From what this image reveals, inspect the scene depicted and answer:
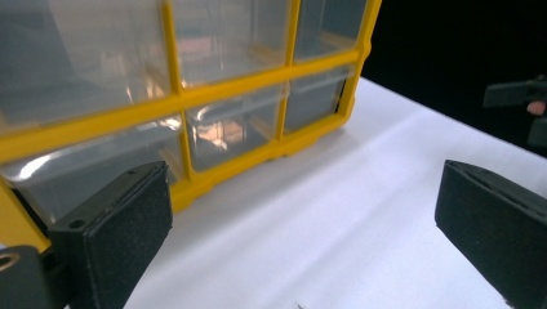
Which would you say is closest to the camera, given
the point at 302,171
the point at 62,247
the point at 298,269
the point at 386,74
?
the point at 62,247

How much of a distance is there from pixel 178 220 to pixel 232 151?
9.1 centimetres

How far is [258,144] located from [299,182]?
0.07m

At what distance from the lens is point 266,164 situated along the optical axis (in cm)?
35.0

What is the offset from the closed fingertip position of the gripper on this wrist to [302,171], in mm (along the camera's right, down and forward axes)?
(26, 14, 233)

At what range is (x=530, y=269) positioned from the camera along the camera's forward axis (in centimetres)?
6.2

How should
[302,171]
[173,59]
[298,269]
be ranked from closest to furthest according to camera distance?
[173,59]
[298,269]
[302,171]

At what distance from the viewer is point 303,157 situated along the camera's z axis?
0.37 m

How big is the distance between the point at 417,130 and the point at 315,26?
0.26m

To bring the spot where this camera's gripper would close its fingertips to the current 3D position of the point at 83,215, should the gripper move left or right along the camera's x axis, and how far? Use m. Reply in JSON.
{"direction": "left", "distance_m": 0.051}

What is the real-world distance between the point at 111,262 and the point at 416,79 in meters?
1.16

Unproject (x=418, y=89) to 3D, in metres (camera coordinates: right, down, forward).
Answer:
(0.537, -0.243, 1.033)

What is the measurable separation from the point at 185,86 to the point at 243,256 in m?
0.15

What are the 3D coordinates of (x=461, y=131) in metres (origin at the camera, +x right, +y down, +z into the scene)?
(0.307, -0.037, 0.456)

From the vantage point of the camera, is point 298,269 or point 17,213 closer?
point 17,213

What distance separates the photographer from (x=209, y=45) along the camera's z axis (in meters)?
0.22

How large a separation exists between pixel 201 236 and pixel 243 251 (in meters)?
0.04

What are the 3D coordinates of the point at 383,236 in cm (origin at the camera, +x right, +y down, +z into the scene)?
(11.2, 8.3, 28.4)

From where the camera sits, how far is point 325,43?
0.31 meters

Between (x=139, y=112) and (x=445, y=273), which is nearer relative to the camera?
(x=139, y=112)

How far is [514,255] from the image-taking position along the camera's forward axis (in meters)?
0.07

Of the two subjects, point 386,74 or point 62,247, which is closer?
point 62,247

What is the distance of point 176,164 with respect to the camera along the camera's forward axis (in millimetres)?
262

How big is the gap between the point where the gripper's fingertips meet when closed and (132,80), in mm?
147

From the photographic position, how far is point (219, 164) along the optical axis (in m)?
0.30

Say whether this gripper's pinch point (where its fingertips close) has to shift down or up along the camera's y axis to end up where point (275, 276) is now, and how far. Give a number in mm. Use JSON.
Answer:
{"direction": "down", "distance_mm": 97}

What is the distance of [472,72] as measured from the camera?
86.6 centimetres
